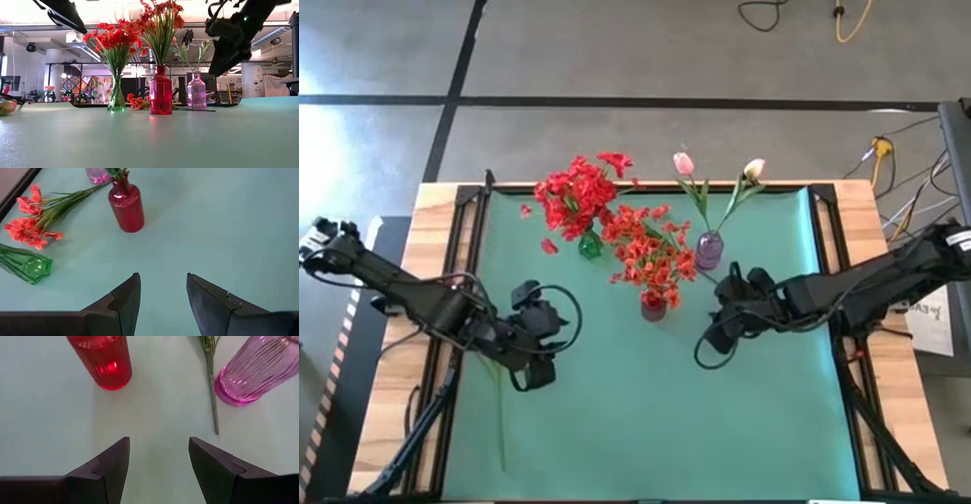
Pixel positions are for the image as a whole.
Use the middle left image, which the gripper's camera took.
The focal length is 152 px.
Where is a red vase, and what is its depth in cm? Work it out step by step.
Location: (126, 208)
Edges: (112, 208), (140, 196)
Apparent span = sqrt((140 - 112)^2 + (208 - 196)^2) = 30 px
True span ≈ 5.5 cm
Distance = focal length * true span / apparent span = 152 * 5.5 / 30 = 27.9 cm
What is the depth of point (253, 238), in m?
0.312
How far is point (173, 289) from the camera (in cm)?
27.9
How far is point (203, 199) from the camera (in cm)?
36.3
